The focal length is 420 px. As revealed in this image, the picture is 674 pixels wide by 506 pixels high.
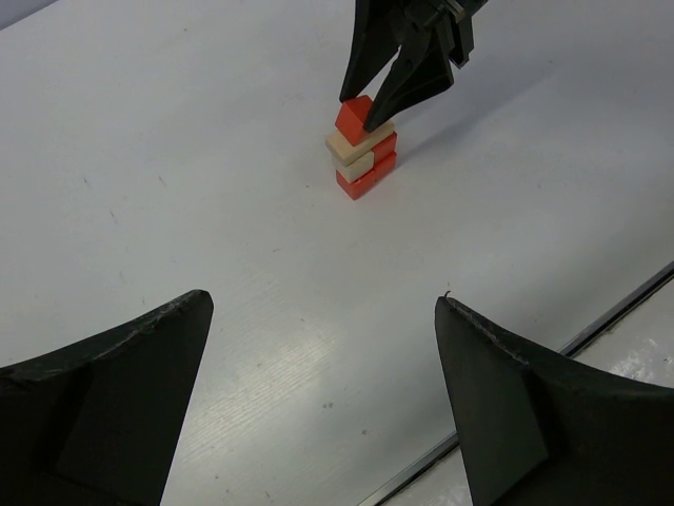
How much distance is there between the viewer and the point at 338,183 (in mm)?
443

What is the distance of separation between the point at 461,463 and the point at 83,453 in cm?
35.4

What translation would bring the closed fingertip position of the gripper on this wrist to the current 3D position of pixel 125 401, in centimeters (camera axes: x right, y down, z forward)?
(-4.2, 1.6, -5.7)

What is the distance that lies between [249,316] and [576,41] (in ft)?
1.61

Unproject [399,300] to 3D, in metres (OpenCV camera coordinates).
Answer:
(0.062, 0.043, 0.407)

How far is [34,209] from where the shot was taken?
1.480ft

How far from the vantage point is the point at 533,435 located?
74 mm

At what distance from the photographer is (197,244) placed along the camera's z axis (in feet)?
1.42

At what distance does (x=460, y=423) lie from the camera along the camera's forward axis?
11.7cm

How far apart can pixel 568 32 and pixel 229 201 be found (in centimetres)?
44.6

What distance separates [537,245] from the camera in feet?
1.37

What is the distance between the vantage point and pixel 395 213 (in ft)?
1.42

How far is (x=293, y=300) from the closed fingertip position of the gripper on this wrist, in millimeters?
266

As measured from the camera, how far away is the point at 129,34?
51.6 cm

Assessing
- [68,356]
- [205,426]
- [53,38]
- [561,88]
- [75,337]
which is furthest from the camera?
[53,38]

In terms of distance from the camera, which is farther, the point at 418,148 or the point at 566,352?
the point at 418,148

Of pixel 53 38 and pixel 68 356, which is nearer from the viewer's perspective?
pixel 68 356

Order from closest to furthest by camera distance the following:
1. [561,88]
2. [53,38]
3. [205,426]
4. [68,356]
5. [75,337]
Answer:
[68,356]
[205,426]
[75,337]
[561,88]
[53,38]

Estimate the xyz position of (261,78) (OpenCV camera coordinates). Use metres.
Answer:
(-0.089, -0.211, 0.487)

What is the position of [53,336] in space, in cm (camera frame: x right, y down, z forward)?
(-28.5, 8.0, 41.1)

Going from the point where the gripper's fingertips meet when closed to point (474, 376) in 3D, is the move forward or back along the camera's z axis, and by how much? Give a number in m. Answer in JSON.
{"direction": "back", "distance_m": 0.044}

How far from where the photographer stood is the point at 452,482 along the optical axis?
1.170 feet

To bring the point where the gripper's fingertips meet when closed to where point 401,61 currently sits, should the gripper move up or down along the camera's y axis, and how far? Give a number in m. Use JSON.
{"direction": "up", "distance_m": 0.155}

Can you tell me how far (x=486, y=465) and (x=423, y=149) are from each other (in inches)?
15.63

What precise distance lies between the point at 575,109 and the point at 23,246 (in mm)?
623

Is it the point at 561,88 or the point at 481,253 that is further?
the point at 561,88

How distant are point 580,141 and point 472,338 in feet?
1.43
